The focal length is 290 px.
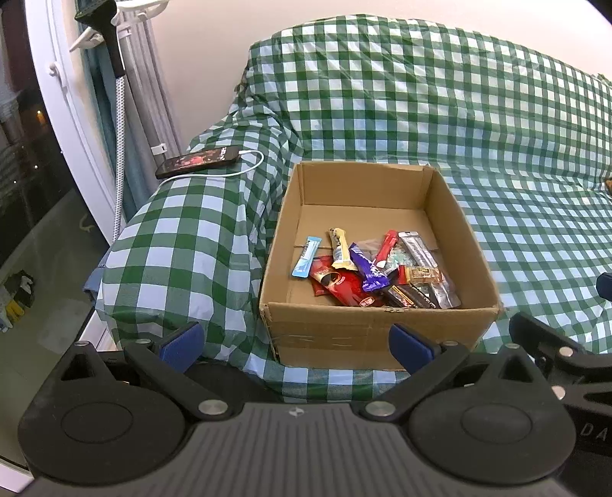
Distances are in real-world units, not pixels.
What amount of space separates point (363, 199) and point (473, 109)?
490mm

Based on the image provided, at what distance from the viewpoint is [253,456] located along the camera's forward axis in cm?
4.4

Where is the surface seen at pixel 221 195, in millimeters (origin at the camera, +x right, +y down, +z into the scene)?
(-126, -99, 450)

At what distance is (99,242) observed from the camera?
105.0 centimetres

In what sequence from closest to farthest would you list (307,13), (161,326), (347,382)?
(161,326) < (347,382) < (307,13)

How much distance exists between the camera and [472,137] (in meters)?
0.681

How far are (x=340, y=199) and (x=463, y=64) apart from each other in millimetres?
576

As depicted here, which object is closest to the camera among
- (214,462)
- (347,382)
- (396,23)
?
(214,462)

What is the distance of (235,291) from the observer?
38.7cm

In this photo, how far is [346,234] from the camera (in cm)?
53.3

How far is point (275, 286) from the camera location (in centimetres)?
36.9

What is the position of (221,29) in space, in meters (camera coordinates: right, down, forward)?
(-0.269, -0.794, 0.737)

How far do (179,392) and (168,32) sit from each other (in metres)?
1.194

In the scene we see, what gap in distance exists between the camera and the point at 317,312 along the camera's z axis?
29.4 centimetres

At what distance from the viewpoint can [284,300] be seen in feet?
1.367

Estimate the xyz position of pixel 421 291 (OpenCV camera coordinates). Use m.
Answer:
(0.182, 0.054, 0.391)

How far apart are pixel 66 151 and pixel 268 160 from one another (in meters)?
0.823

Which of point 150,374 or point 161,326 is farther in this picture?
point 161,326

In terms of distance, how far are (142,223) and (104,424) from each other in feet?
1.274

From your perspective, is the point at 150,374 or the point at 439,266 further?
the point at 439,266

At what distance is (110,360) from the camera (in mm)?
80

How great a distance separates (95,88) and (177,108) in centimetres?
38.4

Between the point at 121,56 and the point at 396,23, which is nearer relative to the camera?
the point at 121,56
